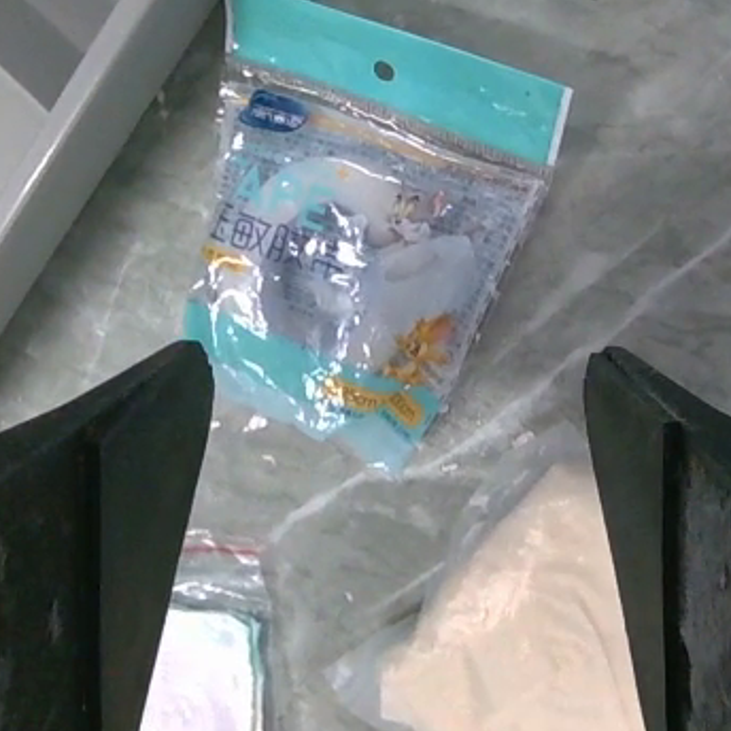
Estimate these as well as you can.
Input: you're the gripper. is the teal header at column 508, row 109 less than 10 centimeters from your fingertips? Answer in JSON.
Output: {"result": true}
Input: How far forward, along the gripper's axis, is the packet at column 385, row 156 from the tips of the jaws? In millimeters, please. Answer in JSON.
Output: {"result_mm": 53}
